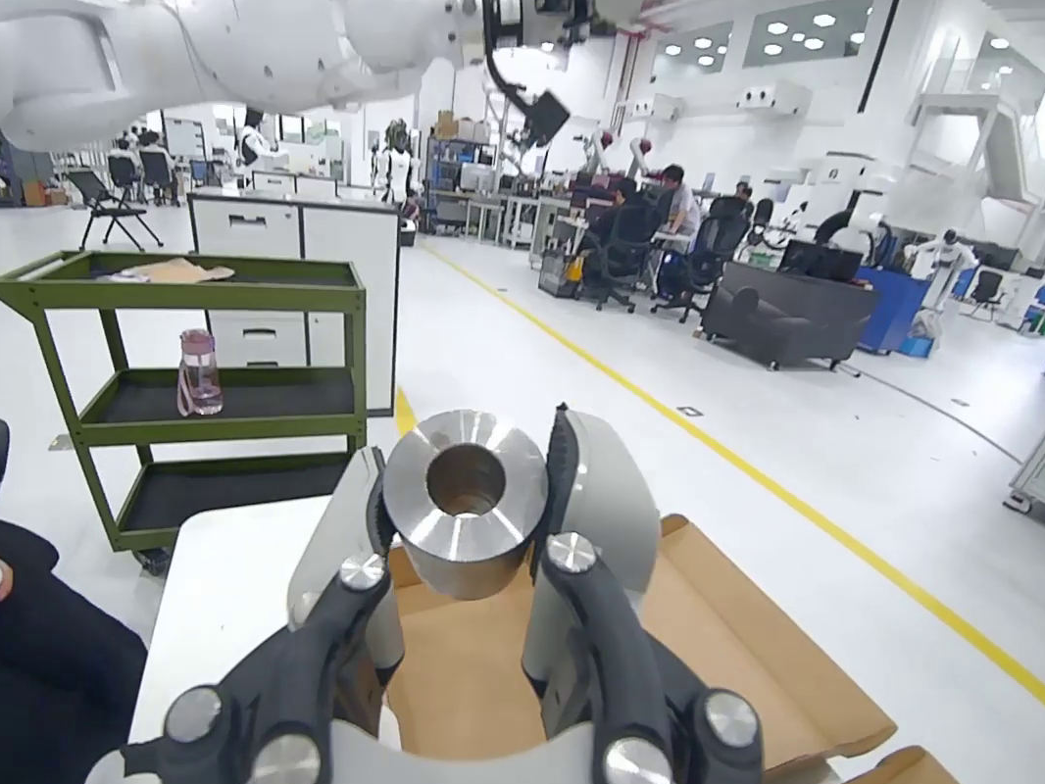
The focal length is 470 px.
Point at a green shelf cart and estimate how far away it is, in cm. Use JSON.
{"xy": [266, 403], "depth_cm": 124.6}
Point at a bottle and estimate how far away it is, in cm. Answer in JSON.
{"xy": [200, 395], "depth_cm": 116.7}
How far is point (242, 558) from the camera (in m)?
0.568
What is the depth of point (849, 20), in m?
3.914
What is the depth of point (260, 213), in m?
1.542
